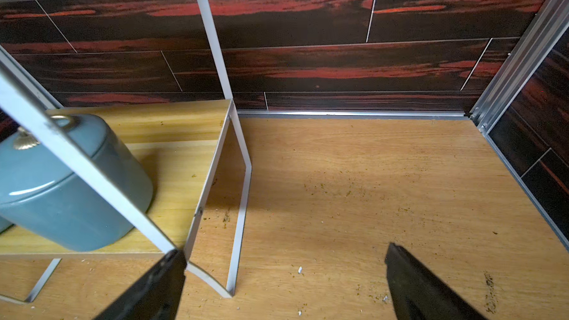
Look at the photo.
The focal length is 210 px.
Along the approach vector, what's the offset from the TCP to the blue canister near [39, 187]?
Around 3.7 centimeters
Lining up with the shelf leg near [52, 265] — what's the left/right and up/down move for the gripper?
Left 35.7 centimeters; down 22.7 centimeters
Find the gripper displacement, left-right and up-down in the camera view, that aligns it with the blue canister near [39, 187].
Left 14.4 centimeters; up 0.6 centimeters
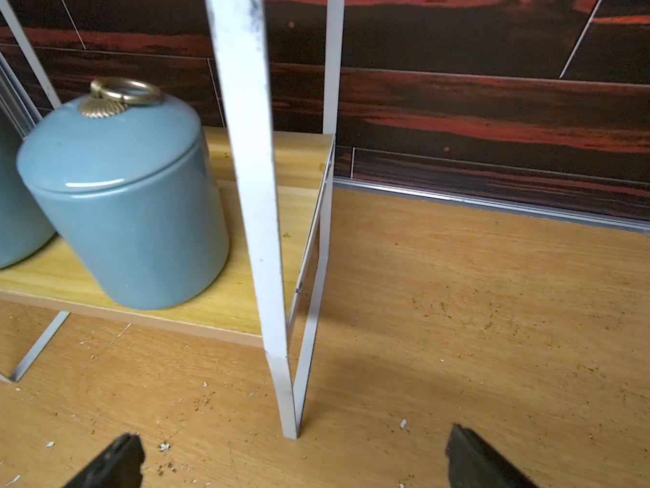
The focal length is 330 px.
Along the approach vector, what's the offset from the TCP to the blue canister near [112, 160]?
Around 6.2 centimeters
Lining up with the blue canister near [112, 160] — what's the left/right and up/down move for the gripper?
Left 6.7 centimeters; up 6.6 centimeters
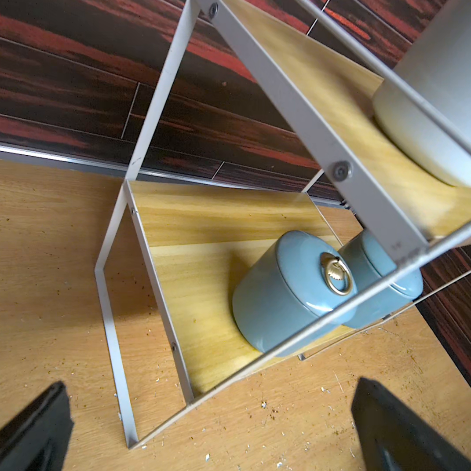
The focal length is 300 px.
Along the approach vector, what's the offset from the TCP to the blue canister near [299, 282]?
Around 10.4 centimeters
